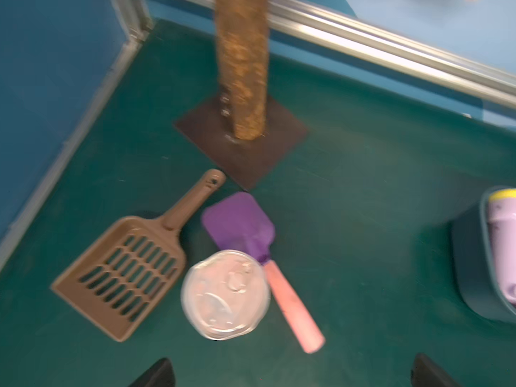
How far is it, along the gripper's heading, from the fingertips to the brown slotted scoop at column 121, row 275?
[A] 0.048 meters [B] 0.145 meters [C] 0.101 meters [D] 0.070 meters
[B]
is the gripper right of the brown slotted scoop
[A] No [B] Yes
[B]
What distance along the pointing axis separates the jaws from the purple spatula?
[A] 0.191 meters [B] 0.109 meters
[A]
What lateral offset separates the purple spatula from the gripper's fingertips?
[A] 0.063 meters right [B] 0.063 meters left
[B]
